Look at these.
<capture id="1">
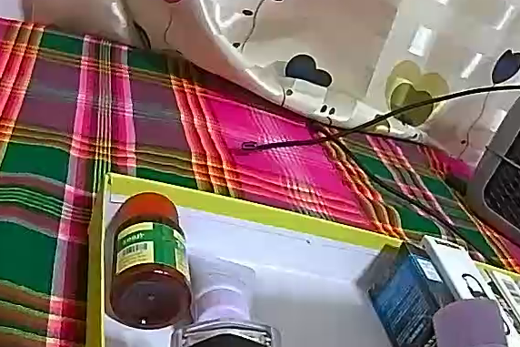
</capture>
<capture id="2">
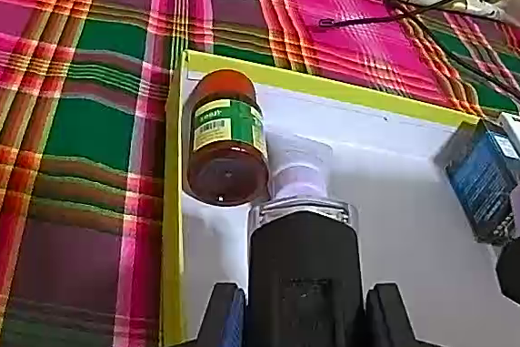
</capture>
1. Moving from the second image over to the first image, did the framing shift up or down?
up
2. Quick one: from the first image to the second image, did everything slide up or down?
up
